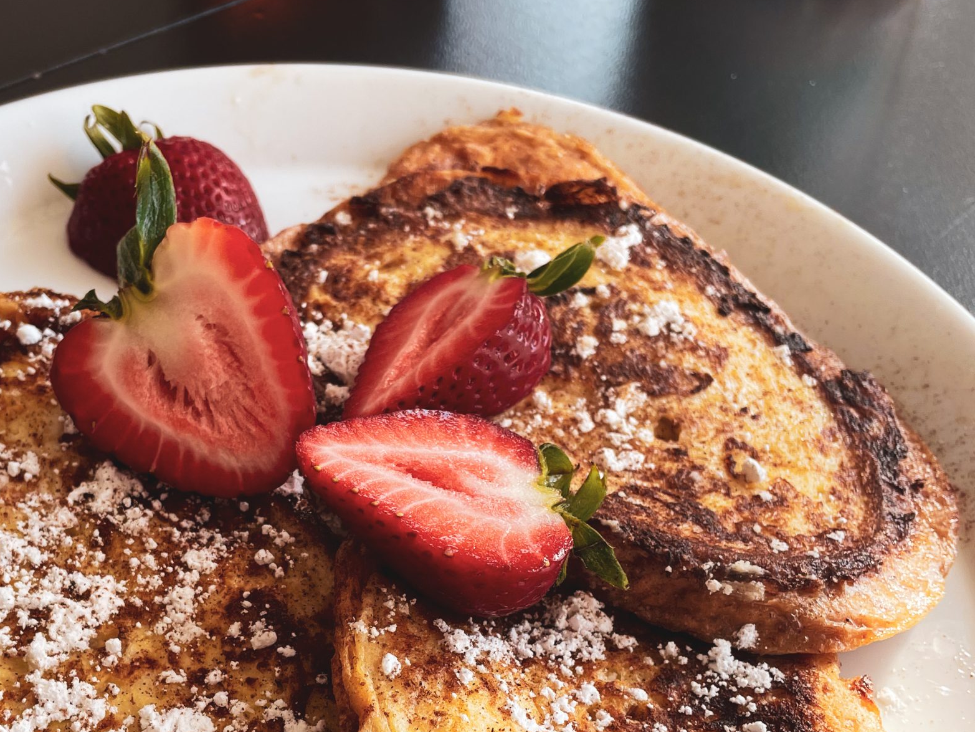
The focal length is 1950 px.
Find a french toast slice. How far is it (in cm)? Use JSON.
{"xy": [655, 390], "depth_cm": 33.6}
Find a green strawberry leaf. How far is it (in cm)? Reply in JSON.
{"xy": [580, 513], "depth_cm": 29.2}
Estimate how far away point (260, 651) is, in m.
0.302
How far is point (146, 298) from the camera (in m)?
0.317
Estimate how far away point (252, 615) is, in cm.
30.6
